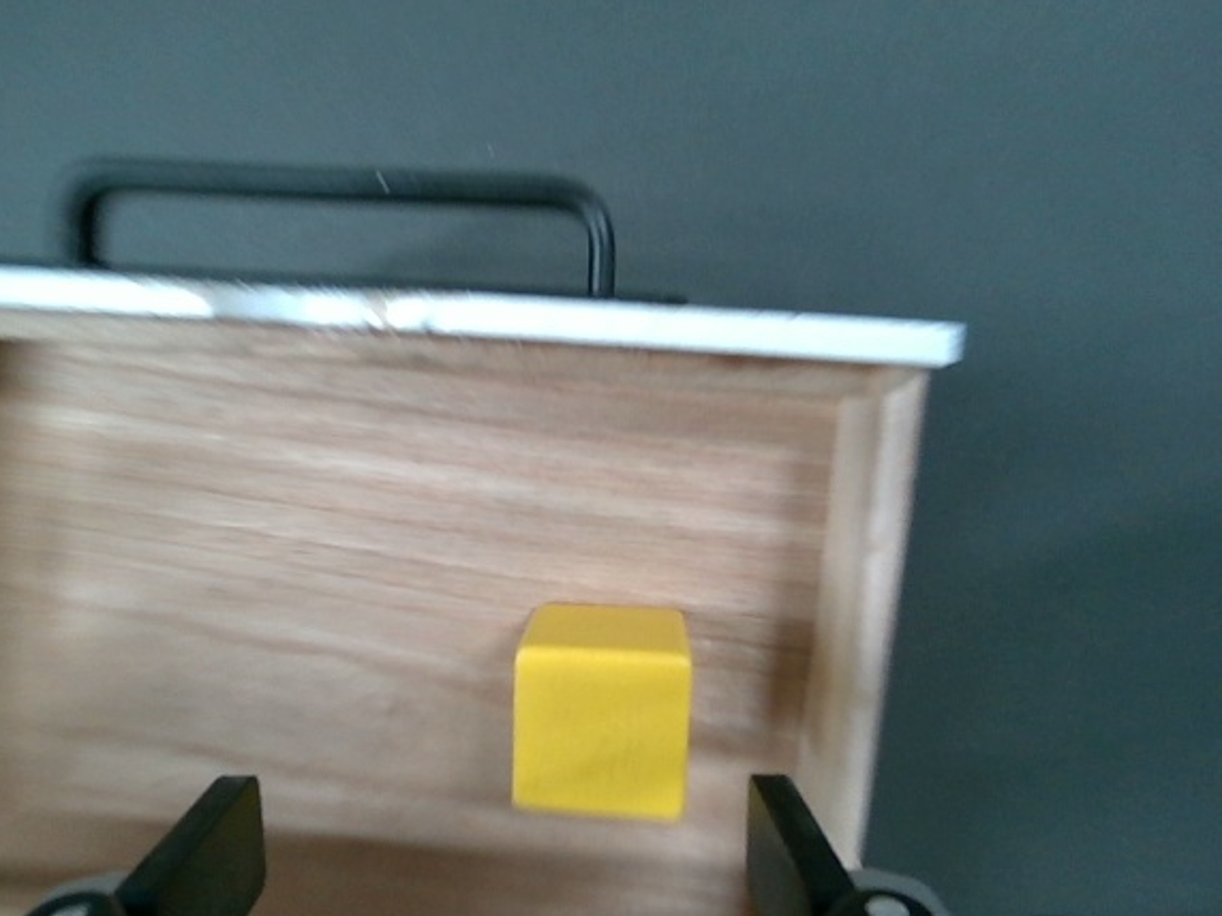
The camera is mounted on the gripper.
Does the block measure wider than 9 cm across? Reply YES or NO. NO
I'd like the distance from the camera to the block. ~22.0 cm
How long would a straight line from the black bar handle @ x=341, y=193 to the block @ x=600, y=711 be? ~16.0 cm
